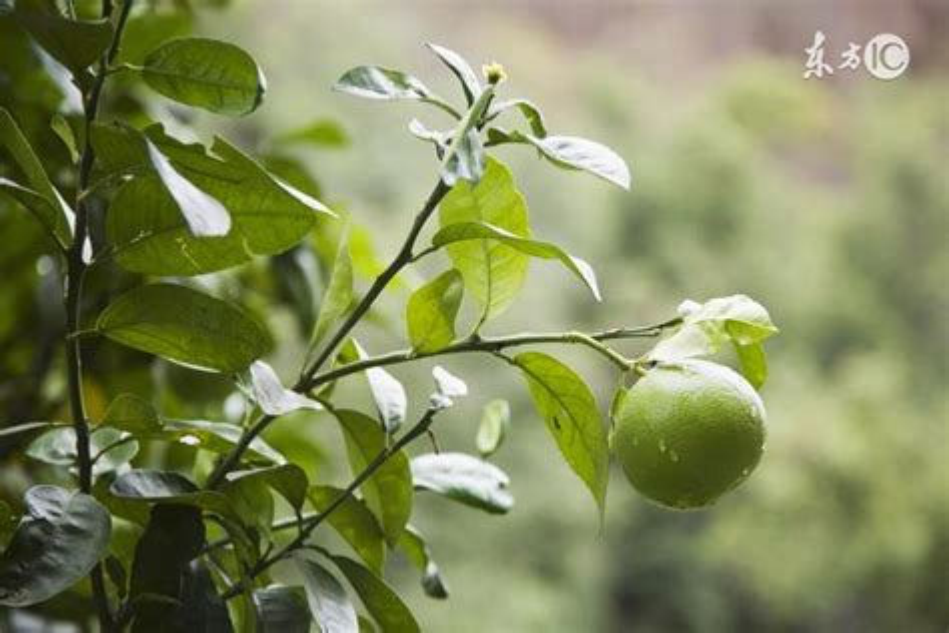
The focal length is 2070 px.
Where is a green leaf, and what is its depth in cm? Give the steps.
Position in the image: (163, 221)
Opposite edges: (119, 191), (311, 227)
Size in pixels = √((311 - 119)² + (227 - 191)²) = 195 px
True size ≈ 8.8 cm
Distance = focal length · true size / size in pixels = 2070 · 8.8 / 195 = 93.4 cm
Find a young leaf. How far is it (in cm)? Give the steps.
Position in the image: (185, 327)
Opposite edges: (105, 311), (267, 345)
Size in pixels = √((267 - 105)² + (345 - 311)²) = 166 px
True size ≈ 7.5 cm
Distance = focal length · true size / size in pixels = 2070 · 7.5 / 166 = 93.5 cm
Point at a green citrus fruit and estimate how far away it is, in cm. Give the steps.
Position in the image: (689, 433)
Opposite edges: (621, 463), (759, 399)
Size in pixels = √((759 - 621)² + (463 - 399)²) = 152 px
True size ≈ 6.8 cm
Distance = focal length · true size / size in pixels = 2070 · 6.8 / 152 = 92.6 cm
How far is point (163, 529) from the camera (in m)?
0.951
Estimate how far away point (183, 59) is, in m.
0.942
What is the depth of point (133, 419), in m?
0.976
